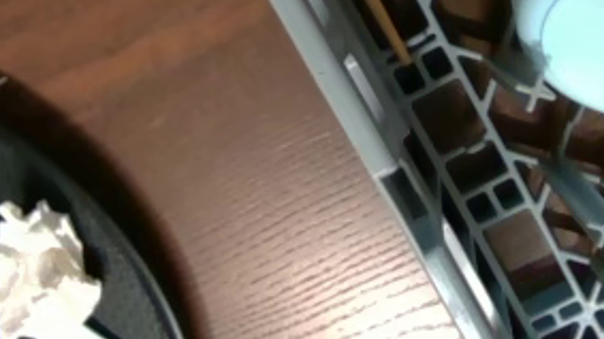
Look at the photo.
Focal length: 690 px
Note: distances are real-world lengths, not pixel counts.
Distance (point <208, 175>, point <575, 299>): 18.1 cm.
point <417, 210> compared to point <188, 263>, nearer: Point <417, 210>.
point <208, 175> depth from viewpoint: 34.0 cm.
